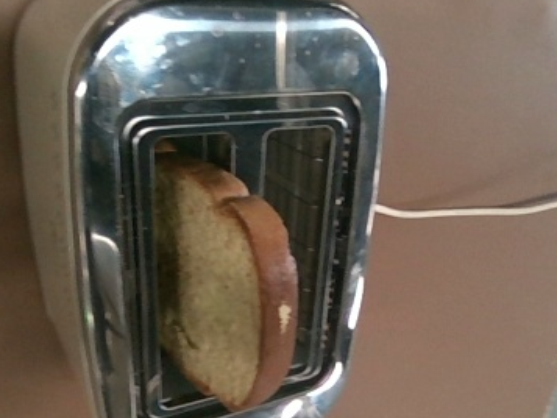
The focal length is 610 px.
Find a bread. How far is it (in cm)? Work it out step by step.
Position in the image: (228, 287)
Edge pixels: (221, 171), (233, 409)
Apparent size = sqrt((233 - 221)^2 + (409 - 171)^2) = 238 px
Physical size: about 10.7 cm
Distance = focal length * physical size / apparent size = 610 * 10.7 / 238 = 27.4 cm
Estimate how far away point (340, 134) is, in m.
0.29
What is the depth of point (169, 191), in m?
0.28
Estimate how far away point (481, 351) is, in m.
0.73
